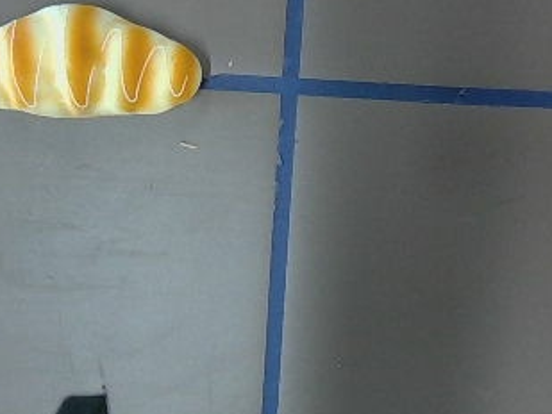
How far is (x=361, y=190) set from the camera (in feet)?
1.547

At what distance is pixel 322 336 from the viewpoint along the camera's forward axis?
487mm

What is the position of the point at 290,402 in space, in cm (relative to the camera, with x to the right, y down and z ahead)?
(0.9, 11.6, 49.5)

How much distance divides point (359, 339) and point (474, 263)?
0.080 m

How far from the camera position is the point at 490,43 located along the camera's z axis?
1.493 feet

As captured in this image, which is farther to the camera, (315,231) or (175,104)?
(315,231)

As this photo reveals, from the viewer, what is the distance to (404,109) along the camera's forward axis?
463 millimetres

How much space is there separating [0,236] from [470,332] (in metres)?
0.277

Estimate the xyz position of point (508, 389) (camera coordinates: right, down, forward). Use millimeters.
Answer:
(136, 108, 487)

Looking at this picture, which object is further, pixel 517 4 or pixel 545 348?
pixel 545 348

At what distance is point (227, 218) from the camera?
1.568 feet

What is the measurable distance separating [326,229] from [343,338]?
0.215ft

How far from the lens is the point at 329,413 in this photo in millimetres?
495

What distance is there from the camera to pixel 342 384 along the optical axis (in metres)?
0.491

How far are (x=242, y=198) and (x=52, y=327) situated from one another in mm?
136

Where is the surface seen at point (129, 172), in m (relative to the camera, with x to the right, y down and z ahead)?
(-0.083, -0.020, 0.476)

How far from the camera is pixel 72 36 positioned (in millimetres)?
432

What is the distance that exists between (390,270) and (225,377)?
0.116 meters

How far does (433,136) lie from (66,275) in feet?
0.736

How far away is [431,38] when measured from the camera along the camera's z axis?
17.95 inches

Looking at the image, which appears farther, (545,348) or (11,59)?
(545,348)
